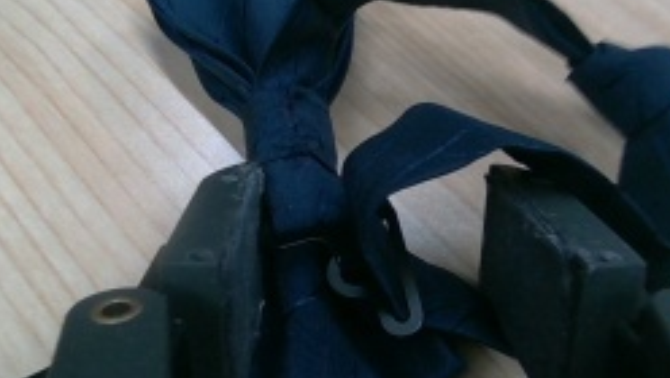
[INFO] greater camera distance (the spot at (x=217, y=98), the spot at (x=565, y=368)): the spot at (x=217, y=98)
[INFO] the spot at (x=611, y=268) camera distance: 7 cm
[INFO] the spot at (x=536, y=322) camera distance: 8 cm
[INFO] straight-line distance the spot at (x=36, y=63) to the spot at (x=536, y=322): 12 cm
